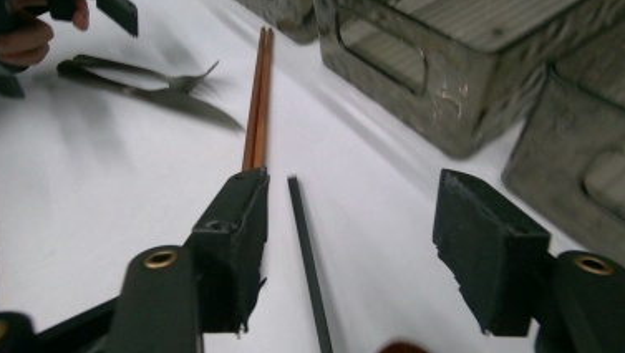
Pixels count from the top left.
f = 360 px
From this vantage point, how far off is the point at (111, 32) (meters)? 0.393 metres
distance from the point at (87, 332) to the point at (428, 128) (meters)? 0.202 metres
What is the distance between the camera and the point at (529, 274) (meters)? 0.070 metres
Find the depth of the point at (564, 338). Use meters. 0.063 metres
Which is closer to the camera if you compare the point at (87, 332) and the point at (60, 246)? the point at (87, 332)
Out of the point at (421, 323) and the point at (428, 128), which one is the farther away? the point at (428, 128)
